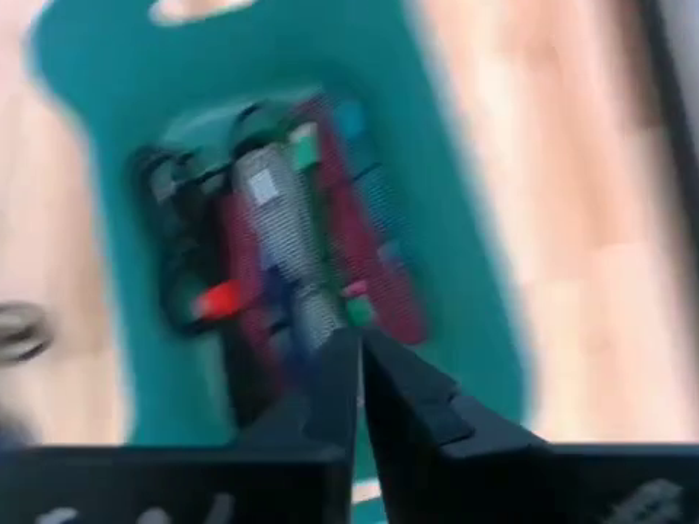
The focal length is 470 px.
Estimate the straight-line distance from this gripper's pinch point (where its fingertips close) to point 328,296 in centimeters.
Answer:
17.3

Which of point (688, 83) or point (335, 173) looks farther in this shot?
point (688, 83)

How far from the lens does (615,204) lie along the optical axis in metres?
0.328

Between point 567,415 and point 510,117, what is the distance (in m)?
0.202

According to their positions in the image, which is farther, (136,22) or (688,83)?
(688,83)

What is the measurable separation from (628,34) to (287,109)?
0.250m

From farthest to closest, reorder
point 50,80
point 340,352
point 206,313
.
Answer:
point 206,313 > point 50,80 > point 340,352

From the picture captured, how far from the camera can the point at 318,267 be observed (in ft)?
0.932

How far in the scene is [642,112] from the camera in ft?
1.113

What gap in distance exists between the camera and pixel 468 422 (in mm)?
65

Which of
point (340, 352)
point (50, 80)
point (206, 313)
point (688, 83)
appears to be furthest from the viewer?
point (688, 83)

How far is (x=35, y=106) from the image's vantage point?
338 millimetres

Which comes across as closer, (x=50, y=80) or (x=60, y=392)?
(x=50, y=80)

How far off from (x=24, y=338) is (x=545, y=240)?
357 millimetres

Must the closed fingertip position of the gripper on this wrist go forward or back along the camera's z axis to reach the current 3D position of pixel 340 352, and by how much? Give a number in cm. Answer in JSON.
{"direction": "back", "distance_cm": 2.0}

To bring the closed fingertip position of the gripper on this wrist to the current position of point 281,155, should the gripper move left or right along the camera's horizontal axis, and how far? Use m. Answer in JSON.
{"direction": "left", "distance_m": 0.046}

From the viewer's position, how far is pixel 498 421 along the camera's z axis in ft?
0.216

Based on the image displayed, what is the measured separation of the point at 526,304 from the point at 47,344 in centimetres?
32.0

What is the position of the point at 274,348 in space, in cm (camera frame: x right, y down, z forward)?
(-4.5, 5.1, 27.8)

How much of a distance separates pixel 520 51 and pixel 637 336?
0.211m

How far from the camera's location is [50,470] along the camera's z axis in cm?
3.4

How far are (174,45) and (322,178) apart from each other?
117mm

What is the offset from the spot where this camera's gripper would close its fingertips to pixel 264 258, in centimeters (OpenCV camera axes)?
(-5.5, -2.1, 17.4)

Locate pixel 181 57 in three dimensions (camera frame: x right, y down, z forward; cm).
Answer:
(-10.2, -12.4, 28.2)

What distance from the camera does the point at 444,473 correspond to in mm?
58

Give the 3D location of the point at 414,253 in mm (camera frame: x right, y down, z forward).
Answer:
(39, -5, 292)

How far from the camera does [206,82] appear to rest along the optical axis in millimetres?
303
